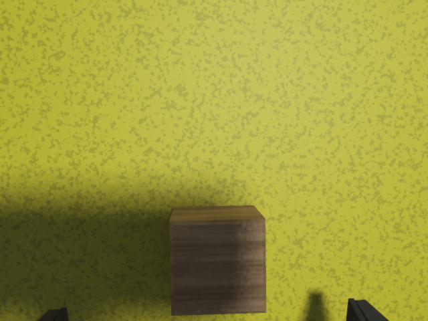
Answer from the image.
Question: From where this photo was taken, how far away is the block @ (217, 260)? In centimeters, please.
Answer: Estimated at 8.8 centimeters.

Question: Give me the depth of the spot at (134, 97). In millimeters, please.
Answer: It's 106 millimeters away.

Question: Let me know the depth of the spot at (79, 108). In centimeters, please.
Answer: Looks like 10.6 centimeters.

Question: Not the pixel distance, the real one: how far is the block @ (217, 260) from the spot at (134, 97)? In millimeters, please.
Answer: Roughly 47 millimeters in a straight line.

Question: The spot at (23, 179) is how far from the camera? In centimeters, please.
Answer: Estimated at 10.6 centimeters.

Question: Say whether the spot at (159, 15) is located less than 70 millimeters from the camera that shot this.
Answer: no

